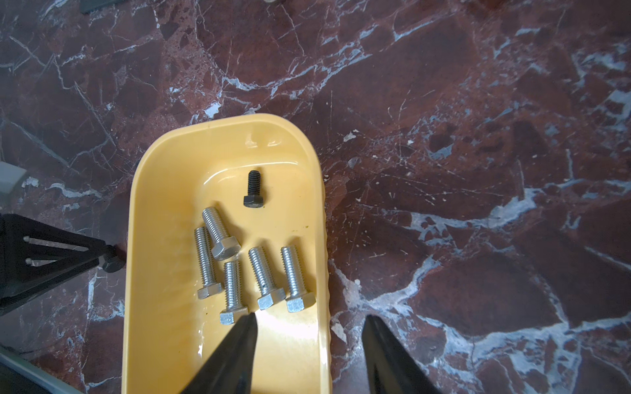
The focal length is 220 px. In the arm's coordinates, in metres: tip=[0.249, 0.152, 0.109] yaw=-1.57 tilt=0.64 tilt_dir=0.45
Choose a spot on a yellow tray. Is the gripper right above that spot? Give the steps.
Yellow tray: pixel (196, 166)
Spot straight below the gripper: (328, 296)
Error right in the picture ≈ -0.143 m
Error up in the picture ≈ 0.091 m
Picture right, in the arm's axes = (cos(yaw), sin(yaw)) = (cos(-1.57), sin(-1.57)) = (0.001, -1.000)
Picture up, in the arm's axes = (-sin(yaw), cos(yaw)) = (1.000, 0.001)
Move = error right × picture right + error up × picture up = -0.143 × (0.001, -1.000) + 0.091 × (1.000, 0.001) = (0.091, 0.143) m
Goal = tip + move = (0.249, 0.152) + (0.091, 0.143) = (0.340, 0.295) m
Distance to move = √(0.091² + 0.143²) = 0.169 m
Lined up (within 0.02 m)? 0.169 ≥ 0.02, so no
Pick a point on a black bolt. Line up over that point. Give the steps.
Black bolt: pixel (253, 200)
Spot straight below the gripper: (328, 296)
Error right in the picture ≈ -0.081 m
Error up in the picture ≈ 0.059 m
Picture right, in the arm's axes = (cos(yaw), sin(yaw)) = (cos(-1.57), sin(-1.57)) = (0.001, -1.000)
Picture up, in the arm's axes = (-sin(yaw), cos(yaw)) = (1.000, 0.001)
Move = error right × picture right + error up × picture up = -0.081 × (0.001, -1.000) + 0.059 × (1.000, 0.001) = (0.059, 0.081) m
Goal = tip + move = (0.249, 0.152) + (0.059, 0.081) = (0.308, 0.233) m
Distance to move = √(0.059² + 0.081²) = 0.100 m
Already lined up (within 0.02 m)? 0.100 ≥ 0.02, so no
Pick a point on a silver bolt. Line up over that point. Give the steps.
Silver bolt: pixel (272, 294)
Spot straight below the gripper: (328, 296)
Error right in the picture ≈ -0.057 m
Error up in the picture ≈ -0.016 m
Picture right, in the arm's axes = (cos(yaw), sin(yaw)) = (cos(-1.57), sin(-1.57)) = (0.001, -1.000)
Picture up, in the arm's axes = (-sin(yaw), cos(yaw)) = (1.000, 0.001)
Move = error right × picture right + error up × picture up = -0.057 × (0.001, -1.000) + (-0.016) × (1.000, 0.001) = (-0.016, 0.057) m
Goal = tip + move = (0.249, 0.152) + (-0.016, 0.057) = (0.233, 0.209) m
Distance to move = √((-0.016)² + 0.057²) = 0.059 m
Already lined up (within 0.02 m)? 0.059 ≥ 0.02, so no
